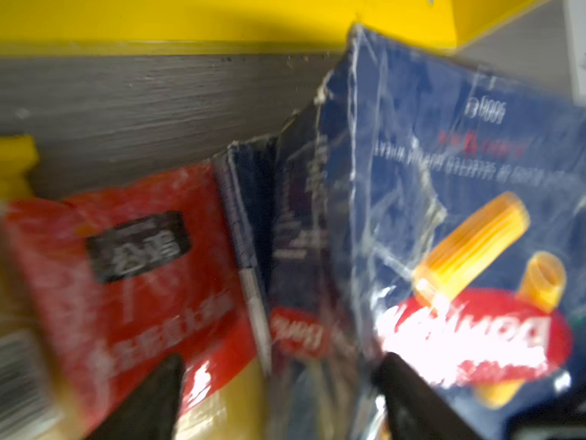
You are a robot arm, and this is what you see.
The along-axis distance from the fingertips to the red bag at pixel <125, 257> works out to 2.9 cm.
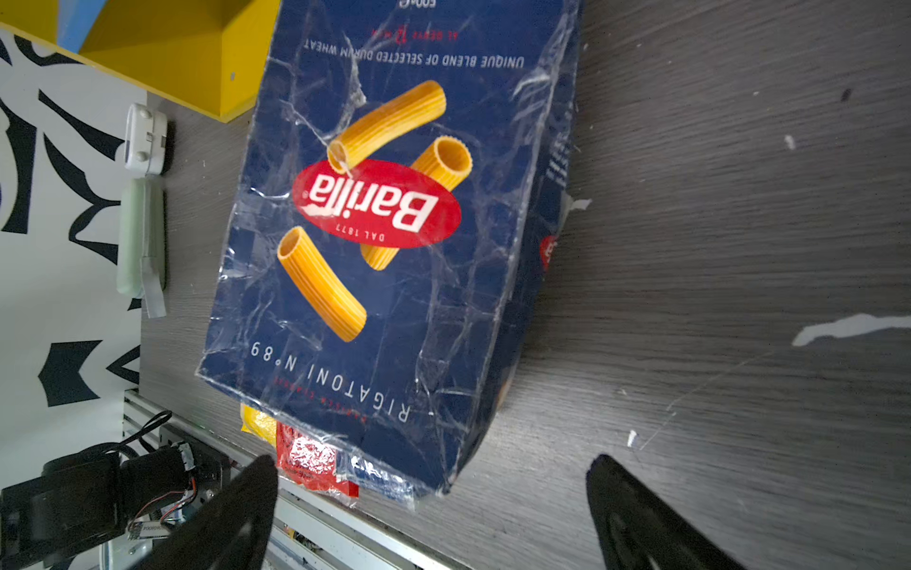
The along-axis distance from the fingertips to the Barilla rigatoni box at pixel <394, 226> works out to 7.3 cm.
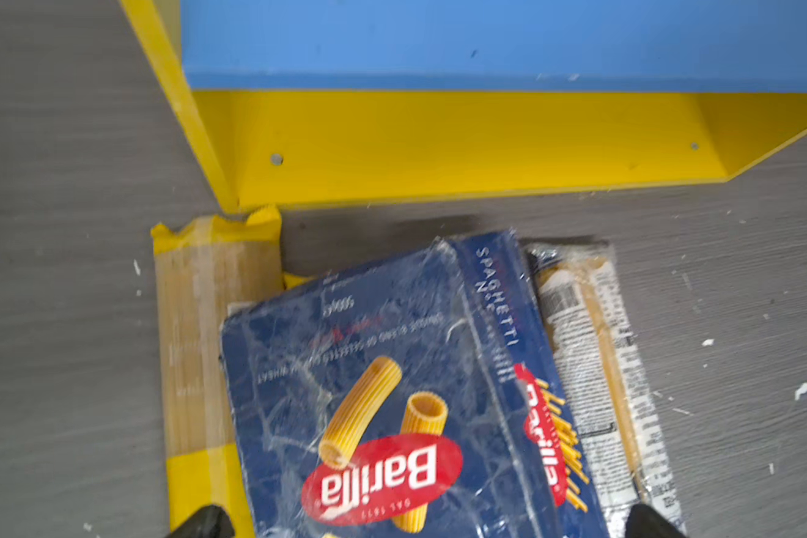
The along-axis distance from the fingertips to the Barilla rigatoni box at pixel <391, 436> works out to 9.7 cm.
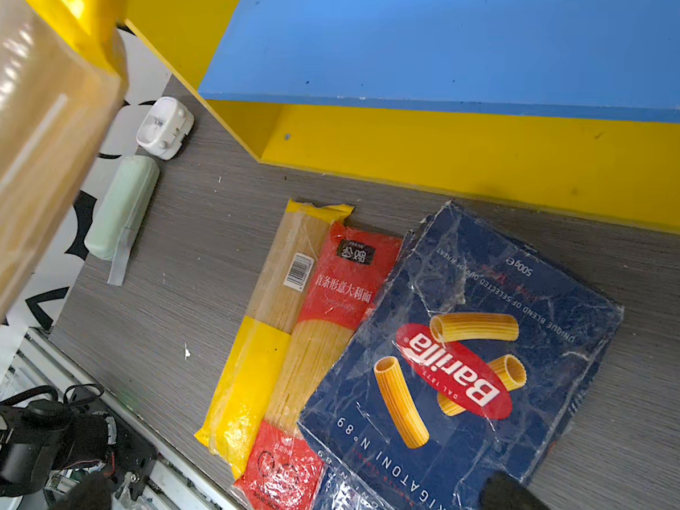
The along-axis distance from the fingertips to the Barilla rigatoni box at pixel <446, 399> works out to 13.9 cm.
